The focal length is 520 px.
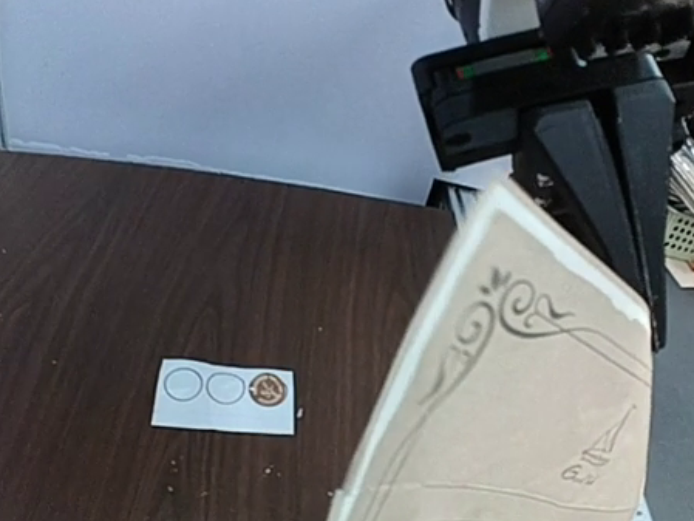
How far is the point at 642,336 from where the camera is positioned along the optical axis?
4.88 inches

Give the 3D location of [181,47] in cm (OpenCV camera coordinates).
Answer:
(-22.7, -28.8, 64.4)

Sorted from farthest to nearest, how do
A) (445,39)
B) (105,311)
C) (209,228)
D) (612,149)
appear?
(445,39)
(209,228)
(105,311)
(612,149)

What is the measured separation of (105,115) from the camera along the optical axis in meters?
0.701

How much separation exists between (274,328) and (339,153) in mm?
334

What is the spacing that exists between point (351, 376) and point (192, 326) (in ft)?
0.506

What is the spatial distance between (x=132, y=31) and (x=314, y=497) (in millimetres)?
619

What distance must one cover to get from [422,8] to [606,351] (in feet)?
1.971

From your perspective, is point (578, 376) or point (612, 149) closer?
point (578, 376)

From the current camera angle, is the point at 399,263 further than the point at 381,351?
Yes

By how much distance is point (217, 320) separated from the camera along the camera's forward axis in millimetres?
479

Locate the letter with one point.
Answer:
(510,436)

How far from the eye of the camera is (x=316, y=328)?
0.494m

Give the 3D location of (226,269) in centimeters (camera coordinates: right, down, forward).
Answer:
(-12.7, 0.9, 53.8)

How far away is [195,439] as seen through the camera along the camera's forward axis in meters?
0.376

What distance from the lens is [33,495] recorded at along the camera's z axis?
0.307 m

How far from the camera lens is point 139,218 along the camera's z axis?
0.581 m

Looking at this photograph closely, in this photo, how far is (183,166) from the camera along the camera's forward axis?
0.754 m
